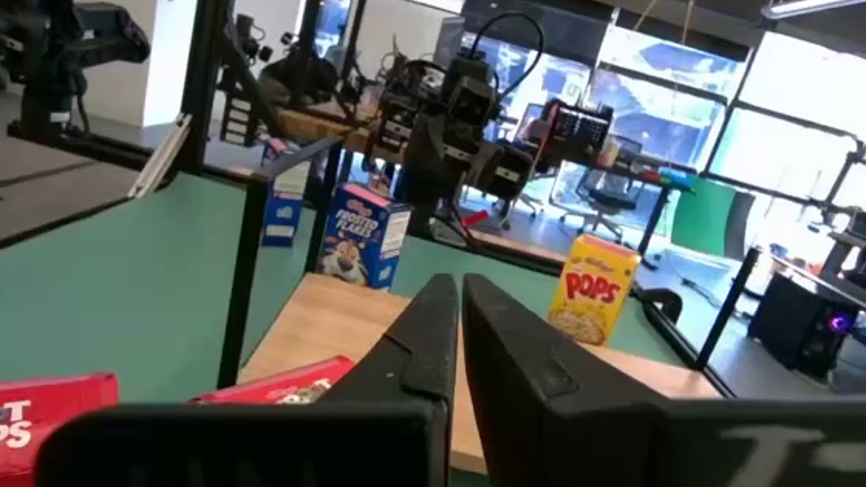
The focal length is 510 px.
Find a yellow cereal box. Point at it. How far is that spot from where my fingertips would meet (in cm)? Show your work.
Where the fingertips would meet: pixel (470, 303), depth ≈ 10.9 cm
Yellow cereal box: pixel (600, 266), depth ≈ 55.3 cm
Forward = object depth - fingertip depth = 55.3 - 10.9 = 44.4 cm
Right of the fingertips ≈ 18.7 cm
Down from the fingertips ≈ 3.6 cm
Straight-line distance = sqrt(forward^2 + right^2 + down^2) = sqrt(44.4^2 + 18.7^2 + 3.6^2) = 48.3 cm
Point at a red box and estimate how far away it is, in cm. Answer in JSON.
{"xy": [294, 387], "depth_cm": 20.0}
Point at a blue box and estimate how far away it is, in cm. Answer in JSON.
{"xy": [367, 218], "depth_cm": 50.0}
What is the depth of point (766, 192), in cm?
400.9
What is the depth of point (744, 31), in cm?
380.3
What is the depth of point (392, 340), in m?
0.075
